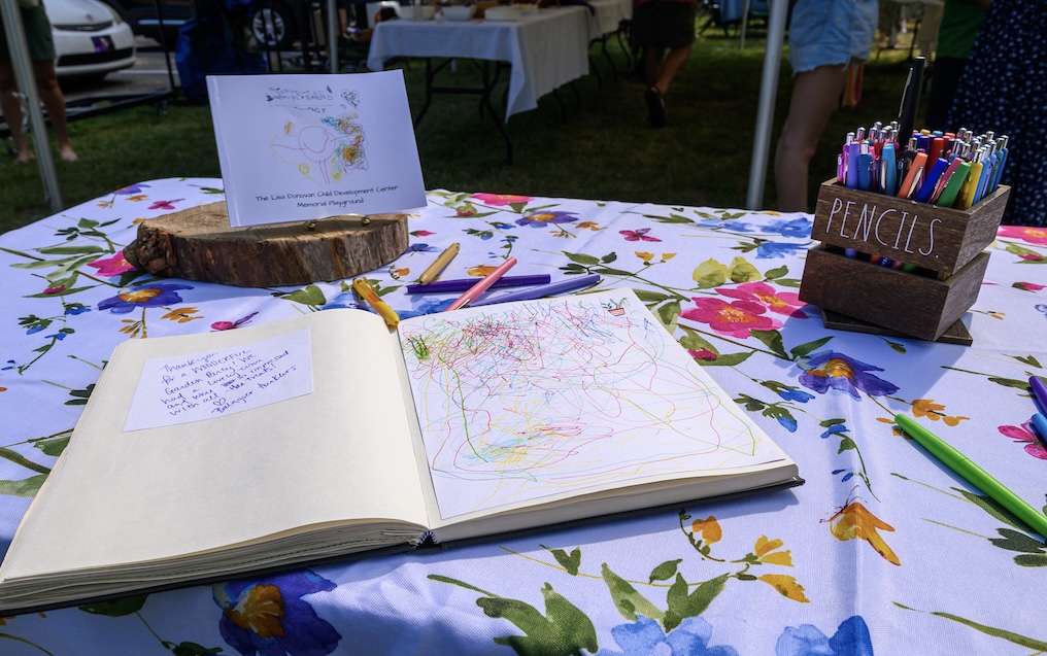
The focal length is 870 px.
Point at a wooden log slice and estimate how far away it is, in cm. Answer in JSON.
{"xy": [264, 247], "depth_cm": 81.9}
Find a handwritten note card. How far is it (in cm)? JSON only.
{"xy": [222, 381], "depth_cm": 60.6}
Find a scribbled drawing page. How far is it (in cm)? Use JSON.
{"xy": [564, 403], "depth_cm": 58.6}
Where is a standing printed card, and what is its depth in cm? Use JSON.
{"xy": [314, 145], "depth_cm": 85.9}
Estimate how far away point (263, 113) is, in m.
0.837
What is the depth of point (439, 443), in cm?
55.4
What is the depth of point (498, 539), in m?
0.505
